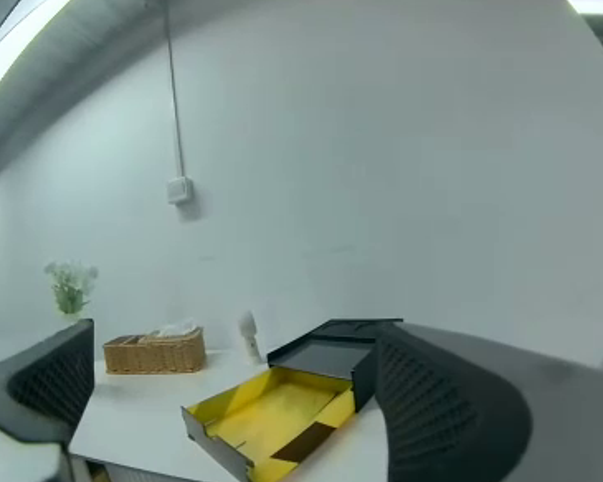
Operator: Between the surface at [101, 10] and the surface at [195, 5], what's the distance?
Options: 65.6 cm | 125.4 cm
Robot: 65.6 cm
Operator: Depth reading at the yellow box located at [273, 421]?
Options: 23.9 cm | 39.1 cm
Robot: 39.1 cm
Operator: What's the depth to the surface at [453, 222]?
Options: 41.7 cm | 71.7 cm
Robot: 71.7 cm
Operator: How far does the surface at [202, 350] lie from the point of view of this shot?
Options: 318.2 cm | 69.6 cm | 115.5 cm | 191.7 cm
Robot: 69.6 cm
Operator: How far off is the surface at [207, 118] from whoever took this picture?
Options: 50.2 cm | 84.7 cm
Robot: 84.7 cm
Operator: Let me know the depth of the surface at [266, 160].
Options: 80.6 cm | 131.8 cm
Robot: 80.6 cm
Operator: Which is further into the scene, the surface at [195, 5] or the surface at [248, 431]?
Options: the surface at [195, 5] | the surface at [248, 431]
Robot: the surface at [195, 5]
